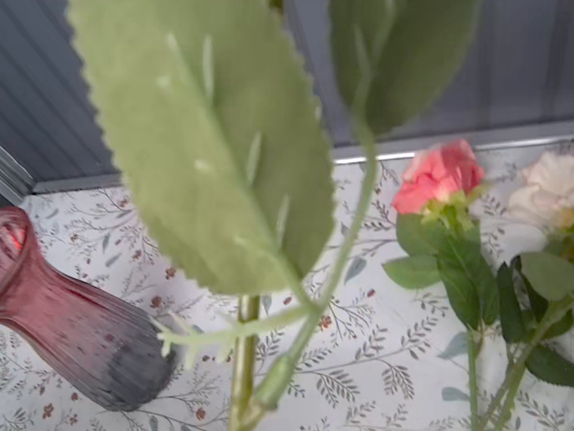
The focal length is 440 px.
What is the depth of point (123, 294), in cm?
56.4
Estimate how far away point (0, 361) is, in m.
0.599
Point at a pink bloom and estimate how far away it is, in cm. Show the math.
Pixel: (445, 170)
Opposite edges: (422, 151), (443, 201)
Apparent span = sqrt((443 - 422)**2 + (201 - 151)**2) = 54 px
Physical span ~ 4.8 cm
Distance from the camera = focal length * physical span / apparent span = 440 * 4.8 / 54 = 39.1 cm
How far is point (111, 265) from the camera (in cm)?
60.3
